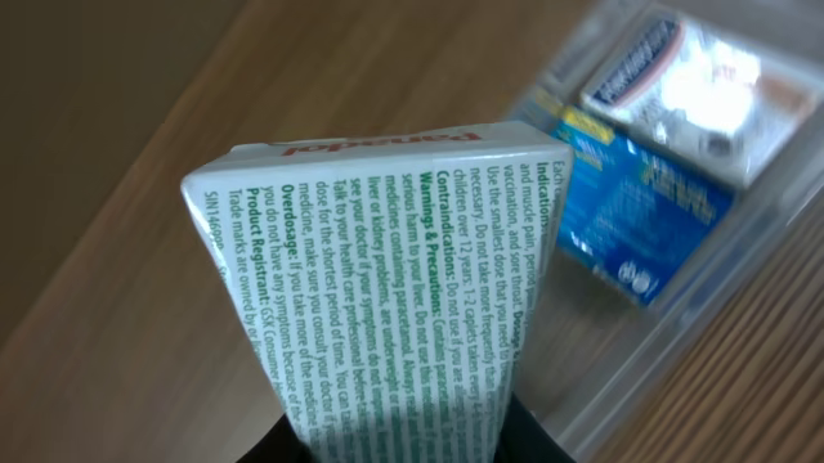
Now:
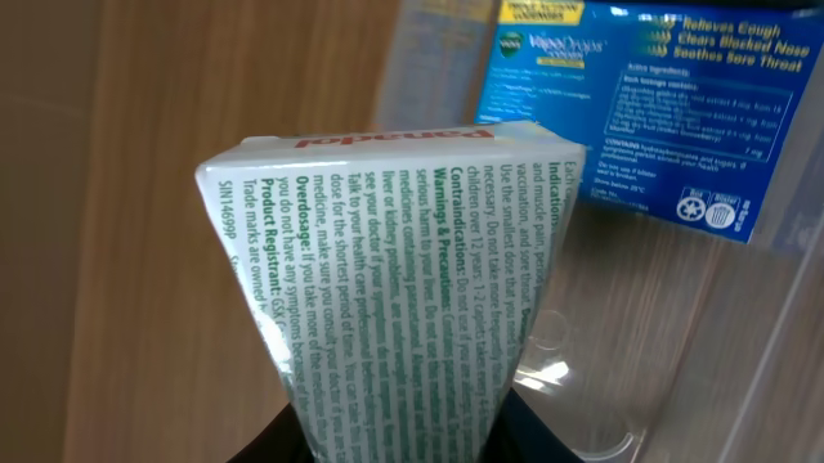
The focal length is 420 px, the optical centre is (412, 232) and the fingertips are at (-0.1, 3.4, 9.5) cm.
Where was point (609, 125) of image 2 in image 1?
[602, 209]
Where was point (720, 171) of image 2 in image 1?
[649, 258]
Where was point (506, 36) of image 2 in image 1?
[564, 131]
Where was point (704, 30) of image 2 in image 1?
[670, 181]
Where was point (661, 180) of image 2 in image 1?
[616, 251]
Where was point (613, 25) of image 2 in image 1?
[626, 156]
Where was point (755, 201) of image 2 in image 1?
[661, 282]
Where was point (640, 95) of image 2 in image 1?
[624, 200]
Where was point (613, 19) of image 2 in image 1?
[628, 153]
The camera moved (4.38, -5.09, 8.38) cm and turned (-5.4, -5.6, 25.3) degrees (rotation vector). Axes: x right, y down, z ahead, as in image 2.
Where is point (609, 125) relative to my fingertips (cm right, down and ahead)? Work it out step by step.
Match in image 1: (602, 209)
Lens distortion: small
Without the rotation = (602, 209) rotated by (5.4, 5.6, -25.3) degrees = (617, 74)
Disparity in y = 74 - 125 = -51 px
Pixels from centre = 74 - 232 = -158 px
Depth = (focal length * move down - pixels from centre * move ahead) / disparity = (420 * (-5.09) - (-158) * 8.38) / (-51) = (-2137.8 - (-1324.04)) / (-51) = -813.76 / (-51) = 16.0 cm
Right of the camera = (x - centre x) * depth / focal length = (609 - 412) * 16.0 / 420 = 7.5 cm
Down from the camera = (y - centre y) * depth / focal length = (125 - 232) * 16.0 / 420 = -4.1 cm
From the fingertips = (right, down, depth) - fingertips = (7.5, -4.1, 16.0) - (-0.1, 3.4, 9.5) = (7.6, -7.5, 6.5) cm
Between the fingers? no
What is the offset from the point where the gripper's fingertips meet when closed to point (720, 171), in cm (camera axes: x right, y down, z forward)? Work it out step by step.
Match in image 1: (649, 258)
Lens distortion: small
Without the rotation = (649, 258) rotated by (5.4, 5.6, -25.3) degrees = (686, 99)
Disparity in y = 99 - 171 = -72 px
Pixels from centre = 99 - 232 = -133 px
Depth = (focal length * move down - pixels from centre * move ahead) / disparity = (420 * (-5.09) - (-133) * 8.38) / (-72) = (-2137.8 - (-1114.54)) / (-72) = -1023.26 / (-72) = 14.2 cm
Right of the camera = (x - centre x) * depth / focal length = (720 - 412) * 14.2 / 420 = 10.4 cm
Down from the camera = (y - centre y) * depth / focal length = (171 - 232) * 14.2 / 420 = -2.1 cm
From the fingertips = (right, down, depth) - fingertips = (10.4, -2.1, 14.2) - (-0.1, 3.4, 9.5) = (10.5, -5.5, 4.7) cm
Between the fingers? no
